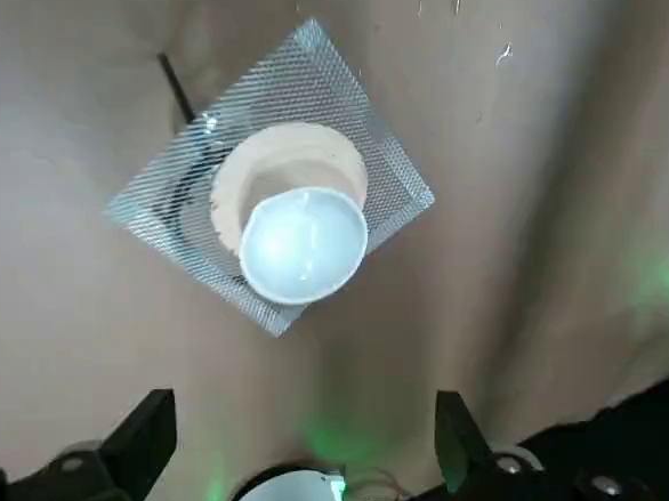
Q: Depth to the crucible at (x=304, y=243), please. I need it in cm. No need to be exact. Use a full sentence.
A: Measured from the camera, the crucible at (x=304, y=243) is 21 cm away.
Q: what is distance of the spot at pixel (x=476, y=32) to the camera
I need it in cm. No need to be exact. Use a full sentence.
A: The spot at pixel (x=476, y=32) appears at a camera distance of 37 cm.
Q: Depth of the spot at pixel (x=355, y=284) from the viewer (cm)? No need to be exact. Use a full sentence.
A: In camera coordinates, the spot at pixel (x=355, y=284) has a depth of 46 cm.
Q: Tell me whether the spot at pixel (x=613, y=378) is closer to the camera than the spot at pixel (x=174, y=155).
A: no
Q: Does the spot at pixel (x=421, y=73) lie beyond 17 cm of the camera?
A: yes
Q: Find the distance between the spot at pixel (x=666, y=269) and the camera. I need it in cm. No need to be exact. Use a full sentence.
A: The scene depth at the spot at pixel (x=666, y=269) is 72 cm.
